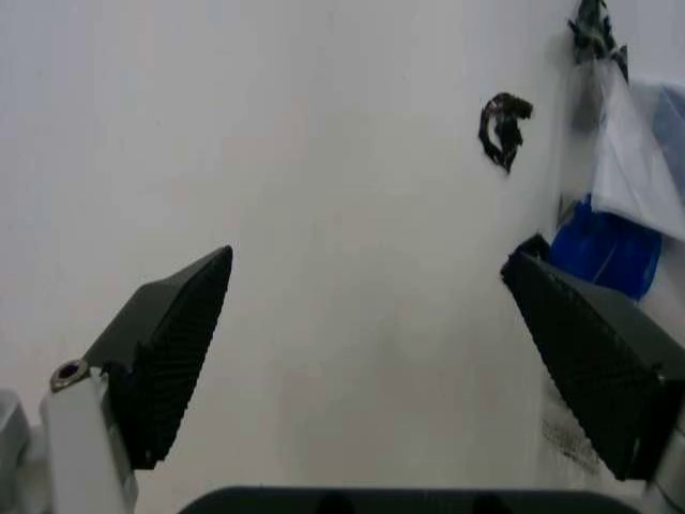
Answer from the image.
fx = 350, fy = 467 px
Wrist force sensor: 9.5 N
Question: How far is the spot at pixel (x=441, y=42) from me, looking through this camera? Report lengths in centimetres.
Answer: 38.6

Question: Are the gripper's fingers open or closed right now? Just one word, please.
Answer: Open

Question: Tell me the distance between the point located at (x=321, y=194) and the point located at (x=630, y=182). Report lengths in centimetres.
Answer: 30.7

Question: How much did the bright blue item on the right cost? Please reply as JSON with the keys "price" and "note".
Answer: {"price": null, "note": "The price can't be told from the photo."}

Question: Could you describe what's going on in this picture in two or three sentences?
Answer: Two black, ridged gripper fingers reach over a mostly bare, pale surface. A small, dark, curled scrap lies on the surface, and along the right side there is a jumble of white, clear and blue material, partly hidden by a finger.

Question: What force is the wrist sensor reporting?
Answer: The wrist force sensor reports 9.5 N.

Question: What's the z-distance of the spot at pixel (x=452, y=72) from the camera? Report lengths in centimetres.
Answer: 39.1

